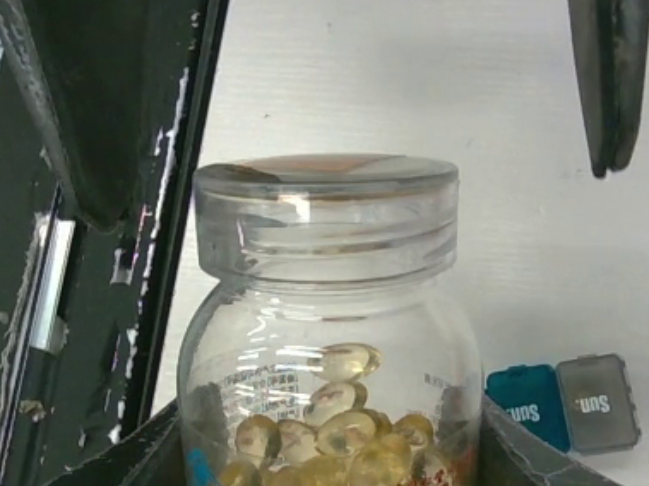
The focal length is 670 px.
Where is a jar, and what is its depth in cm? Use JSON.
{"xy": [331, 368], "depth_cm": 8.8}
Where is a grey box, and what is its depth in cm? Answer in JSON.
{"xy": [596, 396], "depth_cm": 27.2}
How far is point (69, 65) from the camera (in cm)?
10.8
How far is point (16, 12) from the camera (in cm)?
10.0
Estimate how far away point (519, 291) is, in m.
0.308
